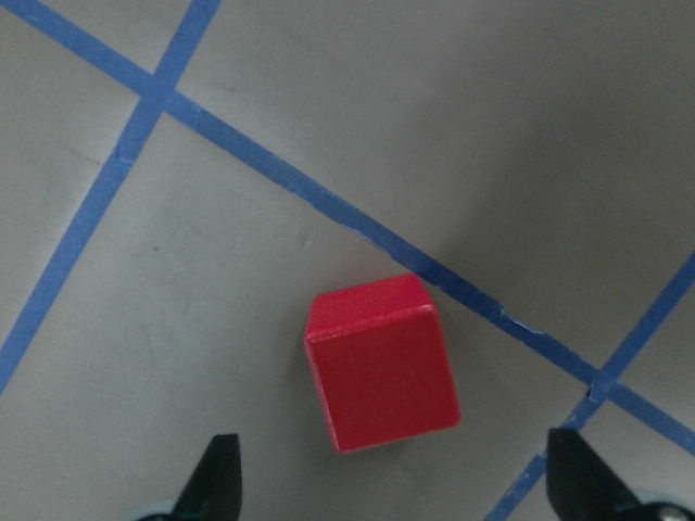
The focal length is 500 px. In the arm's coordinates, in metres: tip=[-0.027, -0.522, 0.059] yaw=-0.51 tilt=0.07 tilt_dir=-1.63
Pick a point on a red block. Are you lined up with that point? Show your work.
Red block: pixel (380, 363)
Where the gripper would land: (382, 406)
Gap right in the picture: about -0.001 m
Gap up in the picture: about 0.017 m
Picture right, in the arm's axes = (cos(yaw), sin(yaw)) = (cos(-0.51), sin(-0.51)) = (0.873, -0.488)
Picture up, in the arm's axes = (-sin(yaw), cos(yaw)) = (0.488, 0.873)
Move = gap right * picture right + gap up * picture up = -0.001 * (0.873, -0.488) + 0.017 * (0.488, 0.873) = (0.007, 0.015) m
New position = tip + move = (-0.027, -0.522) + (0.007, 0.015) = (-0.020, -0.507) m
Distance to move = sqrt(0.007^2 + 0.015^2) = 0.017 m
Lined up (within 0.02 m)? 0.017 < 0.02, so yes
